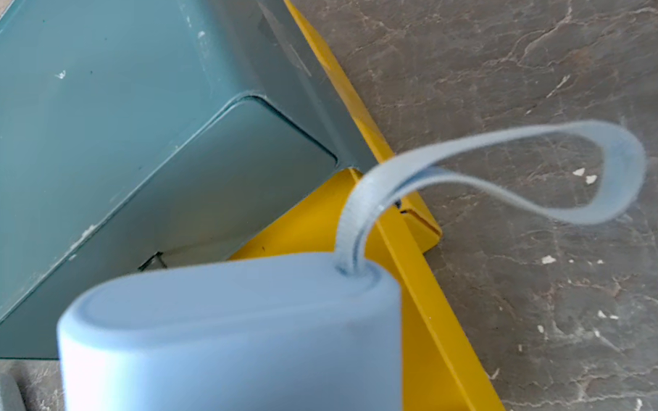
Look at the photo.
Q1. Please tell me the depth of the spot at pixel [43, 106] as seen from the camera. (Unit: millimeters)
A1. Roughly 238 millimeters.

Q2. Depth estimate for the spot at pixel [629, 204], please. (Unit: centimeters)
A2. Roughly 30.7 centimeters.

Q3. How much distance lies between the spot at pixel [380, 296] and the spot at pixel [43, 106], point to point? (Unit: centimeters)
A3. Roughly 23.6 centimeters.

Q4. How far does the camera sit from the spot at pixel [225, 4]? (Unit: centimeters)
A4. Roughly 19.8 centimeters.

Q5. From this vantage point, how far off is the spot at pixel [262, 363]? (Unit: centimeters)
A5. Roughly 6.7 centimeters.

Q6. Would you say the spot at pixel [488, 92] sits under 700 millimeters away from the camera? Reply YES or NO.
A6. YES.

